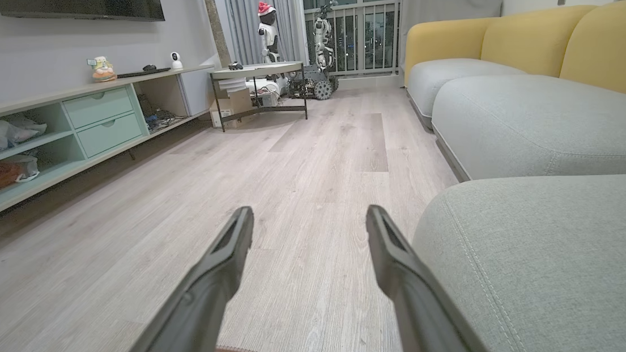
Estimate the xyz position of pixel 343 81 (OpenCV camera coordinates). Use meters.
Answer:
(0.425, -1.289, 3.894)

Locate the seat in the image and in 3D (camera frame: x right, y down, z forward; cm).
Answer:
[546,261], at (26.2, 9.6, 32.1)

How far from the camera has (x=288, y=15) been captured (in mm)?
3556

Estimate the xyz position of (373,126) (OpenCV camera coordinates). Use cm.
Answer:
(44.7, -36.3, 211.3)

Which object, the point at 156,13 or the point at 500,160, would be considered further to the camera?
the point at 156,13

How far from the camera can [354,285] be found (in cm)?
77.9

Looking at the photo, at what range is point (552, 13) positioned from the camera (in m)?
1.544

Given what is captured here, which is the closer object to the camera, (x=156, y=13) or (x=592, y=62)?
(x=592, y=62)

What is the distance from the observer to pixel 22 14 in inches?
54.54

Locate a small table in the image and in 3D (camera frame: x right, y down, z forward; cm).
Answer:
(266,69), at (-36.3, -83.4, 220.9)

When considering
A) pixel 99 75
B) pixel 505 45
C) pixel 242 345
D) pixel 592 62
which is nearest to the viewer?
pixel 242 345

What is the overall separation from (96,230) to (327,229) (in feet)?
3.166

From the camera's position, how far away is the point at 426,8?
3.151 metres

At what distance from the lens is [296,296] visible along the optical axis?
76.2 centimetres

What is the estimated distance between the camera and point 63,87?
1633 millimetres

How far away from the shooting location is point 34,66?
1485 millimetres

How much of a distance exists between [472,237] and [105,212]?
1.488 metres

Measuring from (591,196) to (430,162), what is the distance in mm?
1067

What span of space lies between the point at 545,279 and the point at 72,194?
79.39 inches
